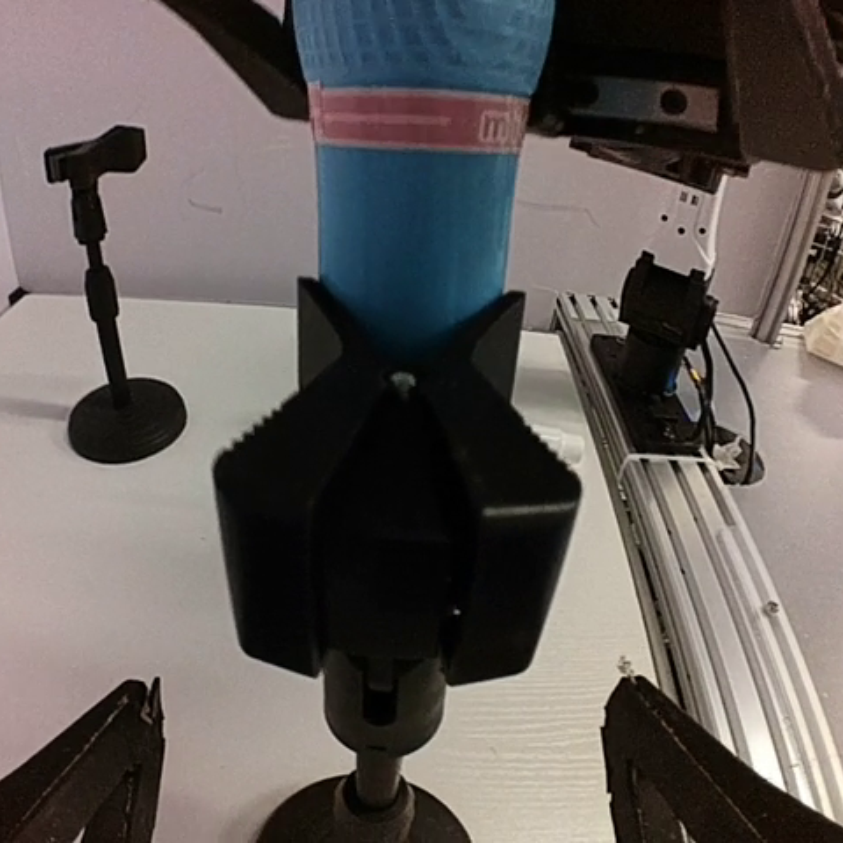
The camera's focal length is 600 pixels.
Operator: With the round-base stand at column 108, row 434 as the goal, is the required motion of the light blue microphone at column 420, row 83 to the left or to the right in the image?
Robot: left
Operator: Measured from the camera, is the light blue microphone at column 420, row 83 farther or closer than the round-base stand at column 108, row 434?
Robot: closer
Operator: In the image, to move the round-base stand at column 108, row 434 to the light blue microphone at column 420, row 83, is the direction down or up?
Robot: up
